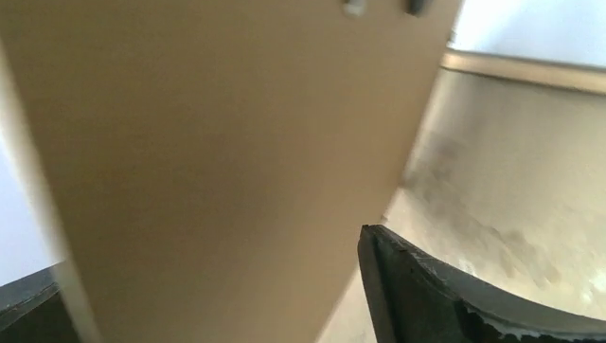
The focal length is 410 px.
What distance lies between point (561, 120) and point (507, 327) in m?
0.392

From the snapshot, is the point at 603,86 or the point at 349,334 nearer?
the point at 603,86

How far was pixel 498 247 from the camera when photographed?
16.68 inches

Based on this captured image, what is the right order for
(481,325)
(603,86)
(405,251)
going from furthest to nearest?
1. (603,86)
2. (405,251)
3. (481,325)

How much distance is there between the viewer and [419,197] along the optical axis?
0.491 metres

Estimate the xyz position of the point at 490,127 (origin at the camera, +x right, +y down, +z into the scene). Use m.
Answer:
(0.194, -0.046, 0.437)

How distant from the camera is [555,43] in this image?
395 mm

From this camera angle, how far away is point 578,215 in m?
0.377

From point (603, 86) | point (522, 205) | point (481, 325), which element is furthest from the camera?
point (522, 205)

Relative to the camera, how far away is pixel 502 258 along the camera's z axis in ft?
1.381

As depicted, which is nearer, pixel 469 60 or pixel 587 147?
pixel 587 147

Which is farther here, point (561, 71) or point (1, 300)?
point (561, 71)

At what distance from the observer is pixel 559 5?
15.54 inches

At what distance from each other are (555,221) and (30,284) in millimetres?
422

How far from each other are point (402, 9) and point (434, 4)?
1.77 inches

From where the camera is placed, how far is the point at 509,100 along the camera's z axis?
425 millimetres

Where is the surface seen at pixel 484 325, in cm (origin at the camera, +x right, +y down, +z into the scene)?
(3.1, 2.6, 7.2)

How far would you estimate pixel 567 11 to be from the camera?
1.277 feet

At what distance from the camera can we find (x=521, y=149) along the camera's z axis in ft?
1.360

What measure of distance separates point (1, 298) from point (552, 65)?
0.448m

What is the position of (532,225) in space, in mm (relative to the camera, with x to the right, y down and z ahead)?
(219, 52, 403)

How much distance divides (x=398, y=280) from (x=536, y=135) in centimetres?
35.3

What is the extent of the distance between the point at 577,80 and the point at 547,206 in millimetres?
116
